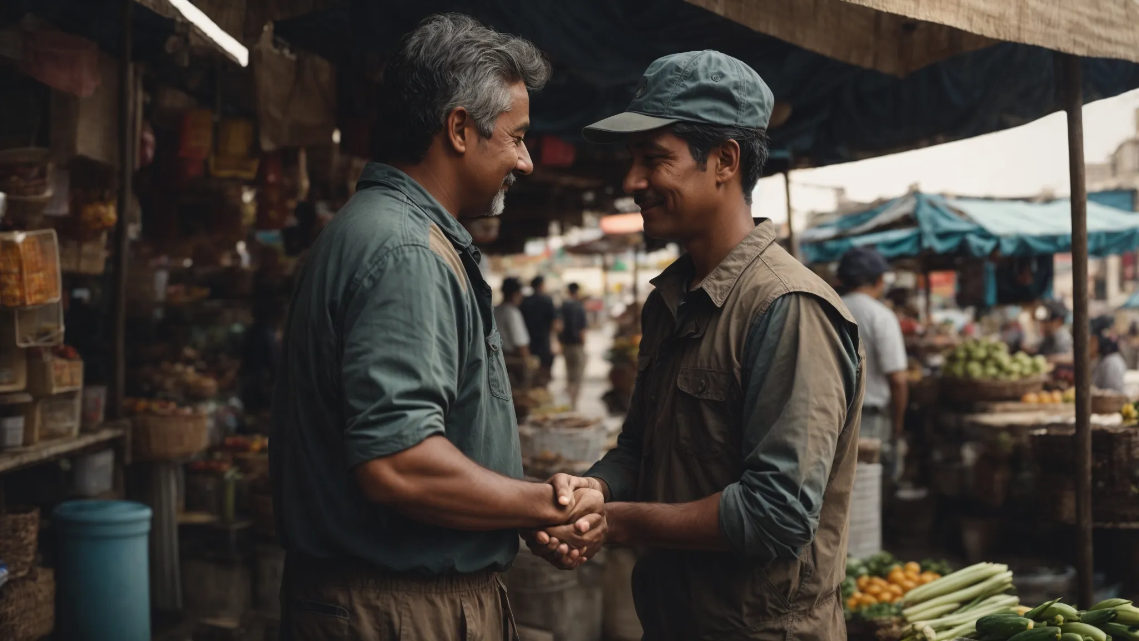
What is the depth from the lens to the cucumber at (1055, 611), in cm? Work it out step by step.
Edge pixels: (1033, 618), (1079, 619)
Physical size across the line of sight ≈ 15.5 cm
Size in the image = √((1079 − 1033)² + (619 − 618)²) = 46 px
Focal length ≈ 960 px
Distance = focal length × physical size / size in the image = 960 × 15.5 / 46 = 323.5 cm
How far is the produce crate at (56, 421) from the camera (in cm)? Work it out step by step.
Edge pixels: (25, 417), (81, 417)
Physical size across the line of sight ≈ 28.6 cm
Size in the image = 81 − 25 = 56 px
Distance = focal length × physical size / size in the image = 960 × 28.6 / 56 = 490.3 cm
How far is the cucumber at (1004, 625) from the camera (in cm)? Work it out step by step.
Edge pixels: (976, 630), (1033, 622)
Physical size across the line of sight ≈ 19.8 cm
Size in the image = √((1033 − 976)² + (630 − 622)²) = 58 px
Distance = focal length × physical size / size in the image = 960 × 19.8 / 58 = 327.7 cm
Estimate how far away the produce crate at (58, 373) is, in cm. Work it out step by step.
Edge pixels: (27, 370), (83, 370)
Physical size across the line of sight ≈ 28.3 cm
Size in the image = 83 − 27 = 56 px
Distance = focal length × physical size / size in the image = 960 × 28.3 / 56 = 485.1 cm
